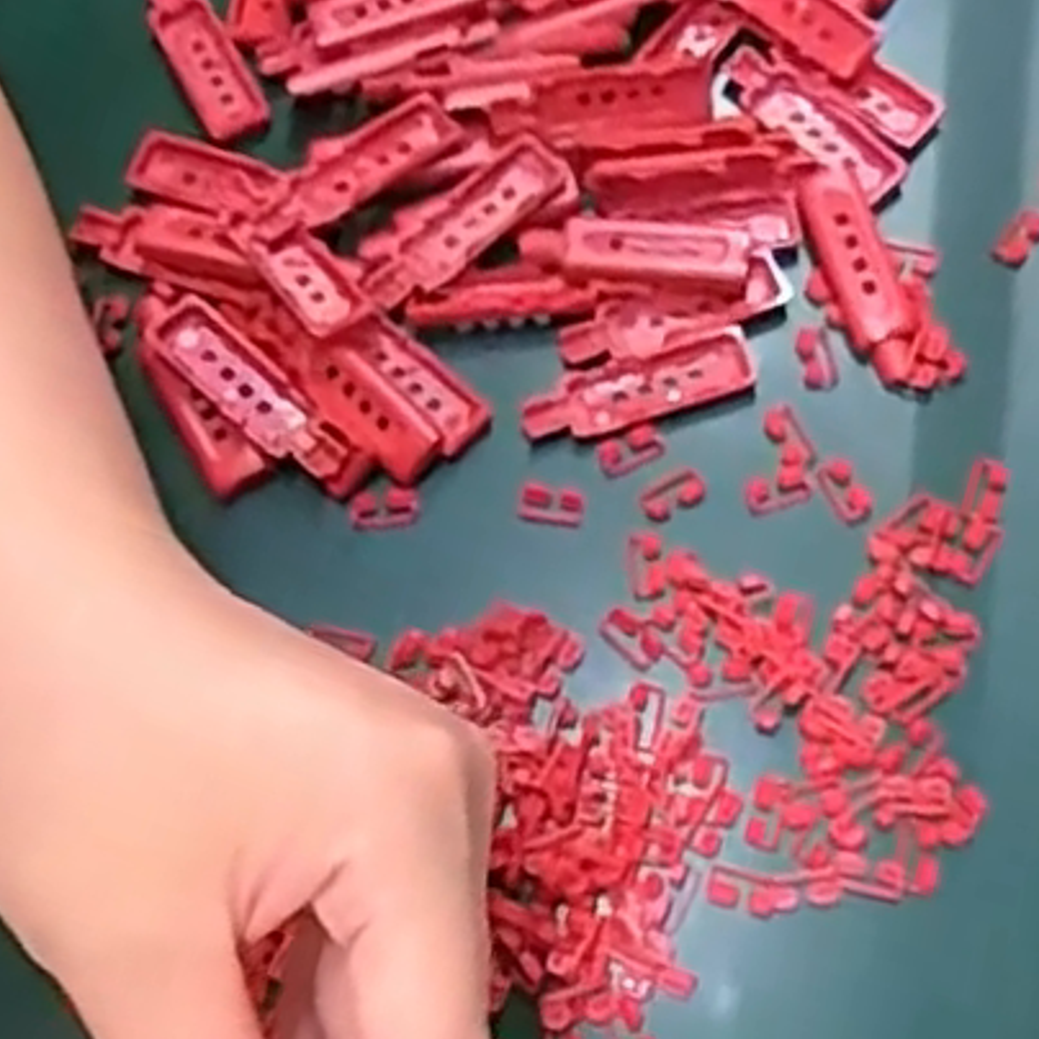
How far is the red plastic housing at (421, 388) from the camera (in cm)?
35.0
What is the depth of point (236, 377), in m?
0.343
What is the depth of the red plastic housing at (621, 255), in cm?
35.6
